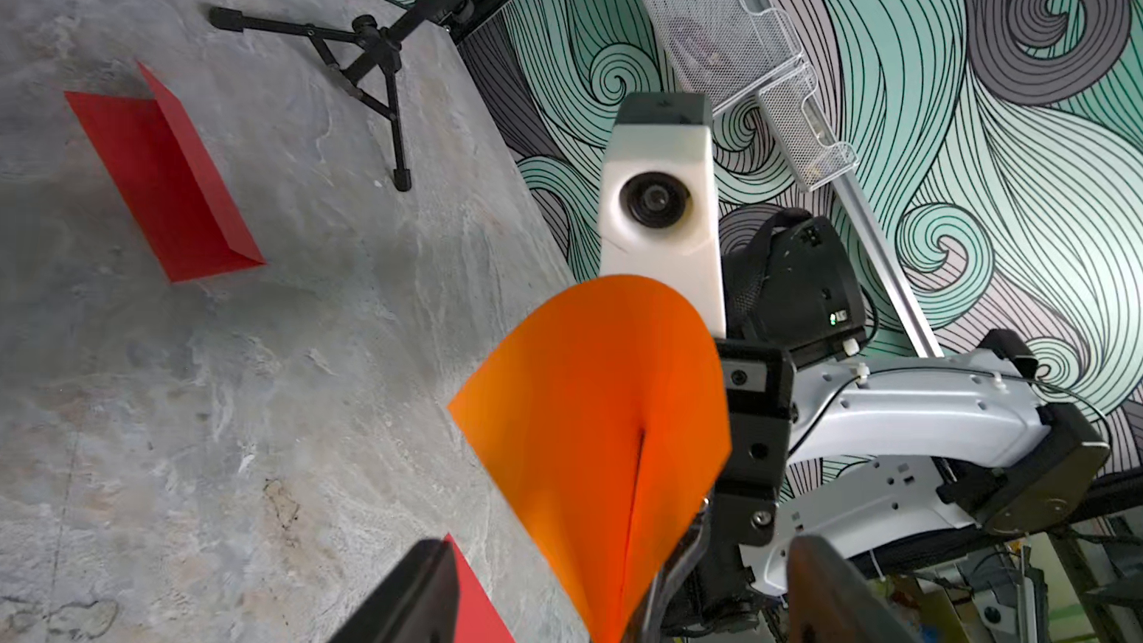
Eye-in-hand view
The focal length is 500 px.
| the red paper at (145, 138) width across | 5.8 centimetres. |
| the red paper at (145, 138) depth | 31.7 centimetres. |
